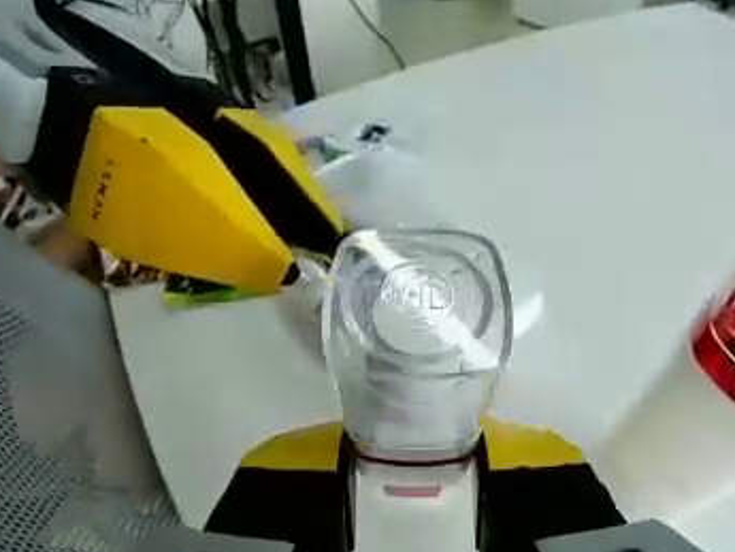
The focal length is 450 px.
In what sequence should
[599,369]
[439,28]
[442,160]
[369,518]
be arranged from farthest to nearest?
[439,28] > [442,160] > [599,369] > [369,518]

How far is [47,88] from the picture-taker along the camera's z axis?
0.075 meters

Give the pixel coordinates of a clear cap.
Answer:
(416, 365)

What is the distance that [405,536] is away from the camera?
0.162 metres

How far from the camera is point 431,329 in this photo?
78 millimetres

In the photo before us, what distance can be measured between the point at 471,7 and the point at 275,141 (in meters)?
3.365

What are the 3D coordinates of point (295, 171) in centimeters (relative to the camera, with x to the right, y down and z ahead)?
(-1.9, -2.7, 11.4)

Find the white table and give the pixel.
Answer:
[625,152]

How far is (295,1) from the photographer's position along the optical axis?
0.544 meters

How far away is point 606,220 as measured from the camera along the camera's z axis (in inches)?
10.40

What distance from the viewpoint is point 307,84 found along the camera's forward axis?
2.099 feet

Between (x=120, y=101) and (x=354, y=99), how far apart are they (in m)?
0.359

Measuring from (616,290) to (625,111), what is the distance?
231 millimetres

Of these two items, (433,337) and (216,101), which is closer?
(433,337)

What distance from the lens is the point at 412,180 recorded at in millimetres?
313

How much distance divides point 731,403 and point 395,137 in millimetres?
326

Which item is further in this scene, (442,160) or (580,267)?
(442,160)

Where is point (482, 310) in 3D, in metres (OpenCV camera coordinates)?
(0.020, 0.006, 0.079)

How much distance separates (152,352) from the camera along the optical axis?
0.237 meters
